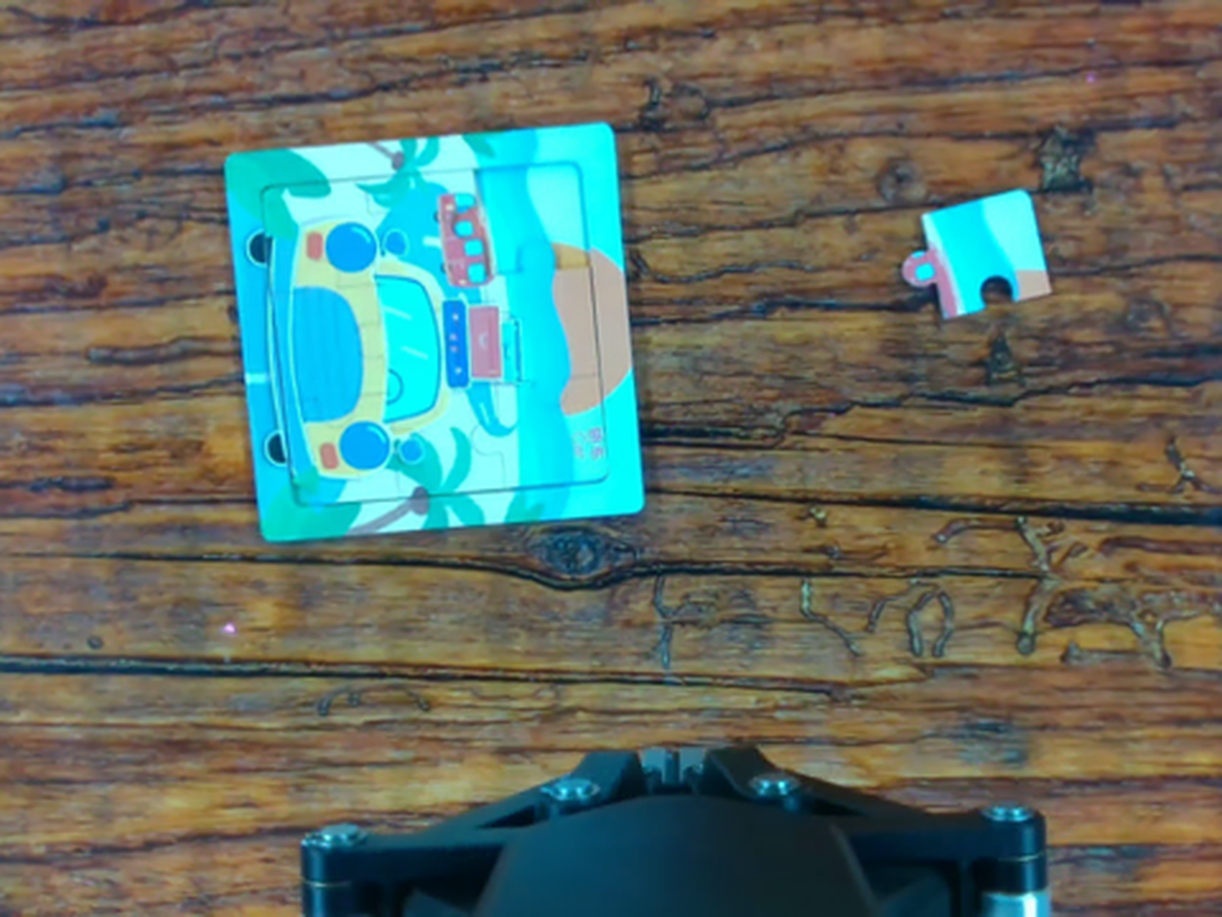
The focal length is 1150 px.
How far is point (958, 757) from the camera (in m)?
0.446
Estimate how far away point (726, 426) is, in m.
0.444
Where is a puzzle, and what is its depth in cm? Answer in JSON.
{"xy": [986, 250], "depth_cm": 43.5}
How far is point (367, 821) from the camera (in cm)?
45.4
